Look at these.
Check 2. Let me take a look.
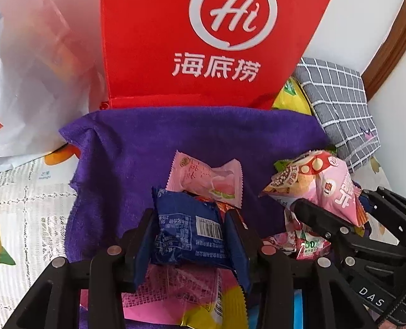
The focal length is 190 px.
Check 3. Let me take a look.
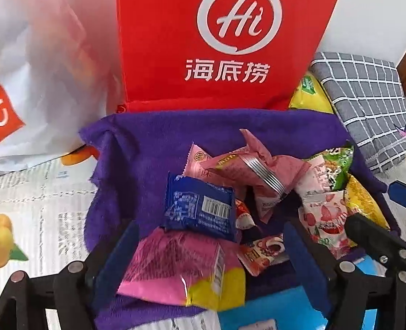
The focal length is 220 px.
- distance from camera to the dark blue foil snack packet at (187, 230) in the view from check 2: 9.8 centimeters
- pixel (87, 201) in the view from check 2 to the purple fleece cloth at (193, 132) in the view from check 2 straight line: 14.6 centimeters
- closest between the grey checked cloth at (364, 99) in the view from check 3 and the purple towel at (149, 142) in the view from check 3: the purple towel
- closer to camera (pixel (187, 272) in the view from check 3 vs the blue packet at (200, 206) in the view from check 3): pixel (187, 272) in the view from check 3
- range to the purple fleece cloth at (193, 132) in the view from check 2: 23.1 centimeters
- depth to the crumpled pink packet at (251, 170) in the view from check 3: 19.2 centimeters
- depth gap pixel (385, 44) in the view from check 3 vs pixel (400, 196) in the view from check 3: 20.7 centimeters
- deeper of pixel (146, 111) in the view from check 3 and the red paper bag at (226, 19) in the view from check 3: pixel (146, 111) in the view from check 3
